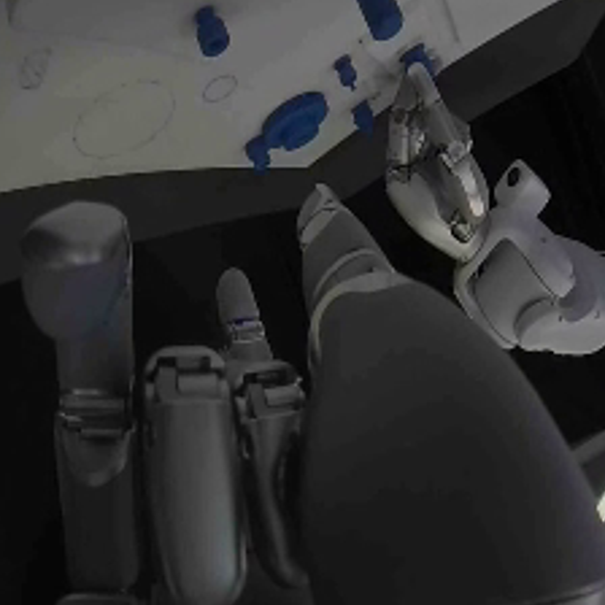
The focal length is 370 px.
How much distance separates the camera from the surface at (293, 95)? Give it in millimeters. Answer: approx. 277 mm
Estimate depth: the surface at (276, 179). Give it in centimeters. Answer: approx. 47.1 cm
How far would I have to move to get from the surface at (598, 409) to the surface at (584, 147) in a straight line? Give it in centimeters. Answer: approx. 87.4 cm
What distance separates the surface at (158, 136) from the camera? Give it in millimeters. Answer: approx. 227 mm
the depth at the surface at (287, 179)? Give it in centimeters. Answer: approx. 49.3 cm
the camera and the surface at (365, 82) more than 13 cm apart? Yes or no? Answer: yes
